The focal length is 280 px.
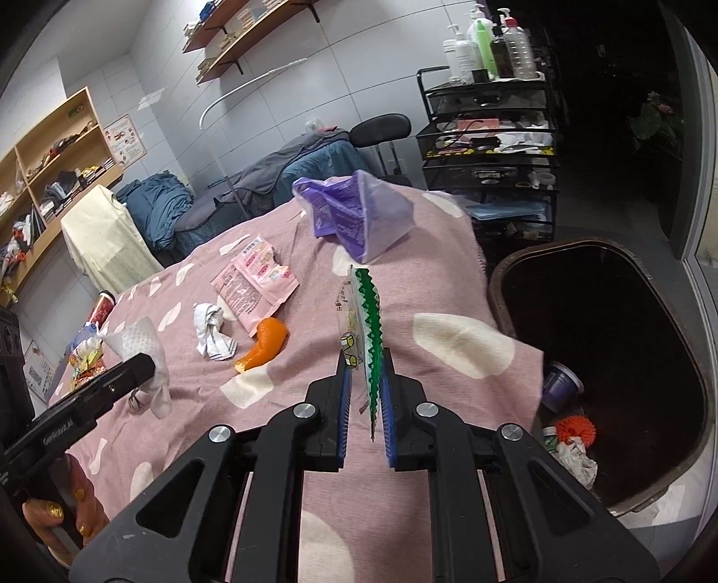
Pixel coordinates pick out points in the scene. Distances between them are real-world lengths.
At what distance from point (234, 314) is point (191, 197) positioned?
2285 mm

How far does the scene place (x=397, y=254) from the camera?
0.263m

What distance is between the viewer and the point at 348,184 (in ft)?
0.792

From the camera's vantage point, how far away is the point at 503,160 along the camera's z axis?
1.663 ft

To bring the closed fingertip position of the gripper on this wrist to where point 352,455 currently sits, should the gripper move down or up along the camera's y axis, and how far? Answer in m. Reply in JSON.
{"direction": "down", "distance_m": 0.054}

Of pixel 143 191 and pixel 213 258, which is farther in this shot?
pixel 143 191

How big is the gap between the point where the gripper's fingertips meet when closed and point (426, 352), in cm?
5.0

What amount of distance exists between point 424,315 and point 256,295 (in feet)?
0.774

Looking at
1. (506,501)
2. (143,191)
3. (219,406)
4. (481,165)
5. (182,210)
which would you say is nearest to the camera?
(506,501)

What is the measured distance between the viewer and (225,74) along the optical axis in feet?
4.215

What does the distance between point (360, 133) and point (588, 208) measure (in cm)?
145.5

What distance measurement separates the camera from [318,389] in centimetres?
9.3

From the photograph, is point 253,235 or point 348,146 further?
point 348,146

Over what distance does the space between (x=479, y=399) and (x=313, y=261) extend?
242 millimetres

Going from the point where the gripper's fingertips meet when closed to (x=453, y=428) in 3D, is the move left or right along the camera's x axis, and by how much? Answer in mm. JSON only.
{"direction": "right", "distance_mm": 24}

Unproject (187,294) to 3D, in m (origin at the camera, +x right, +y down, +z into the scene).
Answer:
(-0.335, 0.009, 0.449)

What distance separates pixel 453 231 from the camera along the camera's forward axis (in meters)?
0.315

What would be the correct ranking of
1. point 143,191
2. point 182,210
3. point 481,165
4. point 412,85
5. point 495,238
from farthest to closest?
point 143,191 → point 182,210 → point 412,85 → point 495,238 → point 481,165

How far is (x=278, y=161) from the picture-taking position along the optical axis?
38.63 inches

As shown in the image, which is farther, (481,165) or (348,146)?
(348,146)

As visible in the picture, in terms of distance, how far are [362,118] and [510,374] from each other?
141.7cm

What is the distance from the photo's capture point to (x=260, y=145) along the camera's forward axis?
165.9cm

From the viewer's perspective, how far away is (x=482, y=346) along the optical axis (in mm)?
159

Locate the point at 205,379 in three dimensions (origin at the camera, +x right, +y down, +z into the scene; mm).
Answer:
(-174, 98, 256)

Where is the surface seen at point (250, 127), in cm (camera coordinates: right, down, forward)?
(-79.2, -113.6, 156.9)

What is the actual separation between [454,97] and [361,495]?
823mm

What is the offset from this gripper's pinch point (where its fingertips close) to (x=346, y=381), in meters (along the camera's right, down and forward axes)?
(-0.008, -0.003, -0.032)
